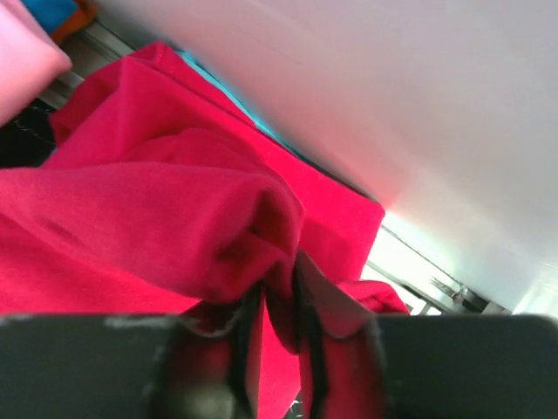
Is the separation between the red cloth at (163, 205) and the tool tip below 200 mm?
yes
